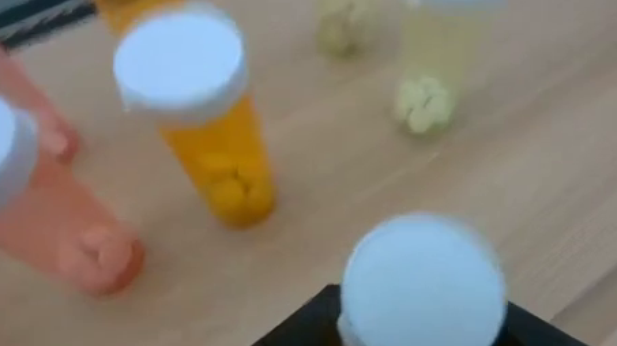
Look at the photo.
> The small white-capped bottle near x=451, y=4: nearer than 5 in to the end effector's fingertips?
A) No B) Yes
B
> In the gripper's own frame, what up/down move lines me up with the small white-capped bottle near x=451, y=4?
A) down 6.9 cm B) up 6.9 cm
B
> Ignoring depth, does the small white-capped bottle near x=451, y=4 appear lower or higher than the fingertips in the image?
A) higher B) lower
A
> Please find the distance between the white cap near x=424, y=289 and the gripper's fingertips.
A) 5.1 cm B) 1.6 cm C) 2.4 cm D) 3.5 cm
D
